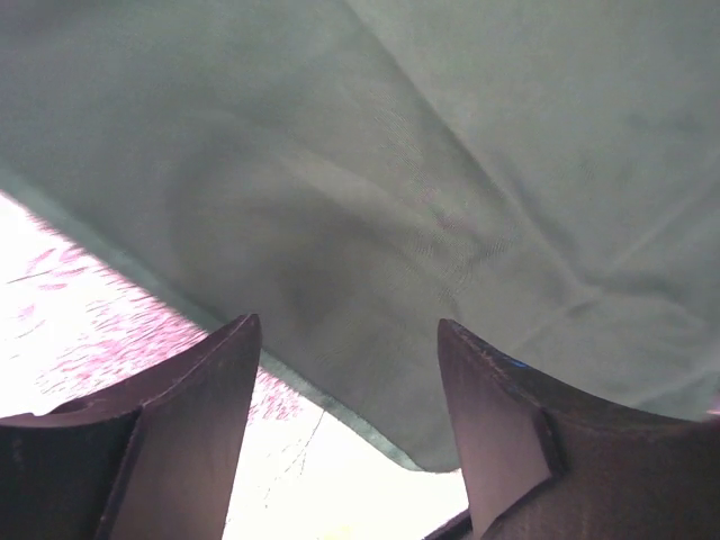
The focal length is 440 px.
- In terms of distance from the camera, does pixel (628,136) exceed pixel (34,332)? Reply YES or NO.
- YES
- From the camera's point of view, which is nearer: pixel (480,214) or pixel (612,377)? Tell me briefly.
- Pixel (480,214) is closest.
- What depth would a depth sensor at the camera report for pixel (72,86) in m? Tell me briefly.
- Roughly 0.127 m.
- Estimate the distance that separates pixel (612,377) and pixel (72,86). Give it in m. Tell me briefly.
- About 0.294 m, straight-line.
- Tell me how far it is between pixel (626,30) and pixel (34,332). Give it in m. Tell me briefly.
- My estimate is 0.244 m.
